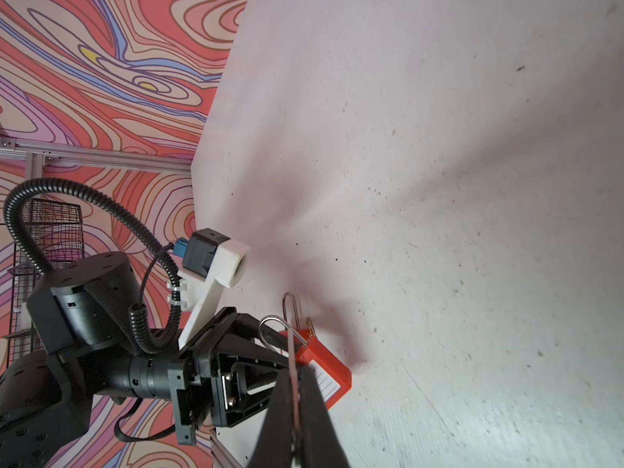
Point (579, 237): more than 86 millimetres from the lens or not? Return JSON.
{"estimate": true}
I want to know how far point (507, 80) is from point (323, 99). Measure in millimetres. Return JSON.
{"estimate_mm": 161}
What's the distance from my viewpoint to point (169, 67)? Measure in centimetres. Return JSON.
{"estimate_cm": 53.1}
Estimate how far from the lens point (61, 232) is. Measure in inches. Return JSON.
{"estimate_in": 22.6}
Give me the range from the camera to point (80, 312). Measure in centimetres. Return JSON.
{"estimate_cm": 18.9}
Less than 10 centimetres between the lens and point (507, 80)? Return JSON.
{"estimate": false}
